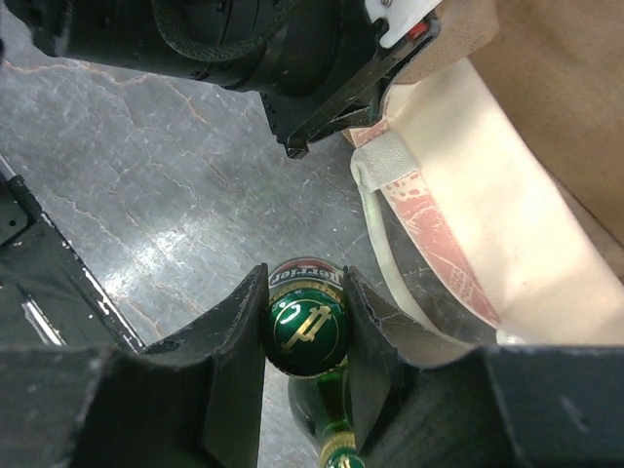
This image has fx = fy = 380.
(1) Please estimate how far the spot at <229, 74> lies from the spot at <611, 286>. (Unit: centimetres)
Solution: Best guess: 25.3 centimetres.
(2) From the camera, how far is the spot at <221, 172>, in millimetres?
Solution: Roughly 383 millimetres from the viewpoint.
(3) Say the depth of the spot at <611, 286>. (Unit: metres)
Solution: Somewhere near 0.234 metres.
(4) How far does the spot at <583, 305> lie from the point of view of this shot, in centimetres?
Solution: It's 23.4 centimetres away.
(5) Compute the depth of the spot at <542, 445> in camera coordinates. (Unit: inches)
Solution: Depth: 1.2 inches.
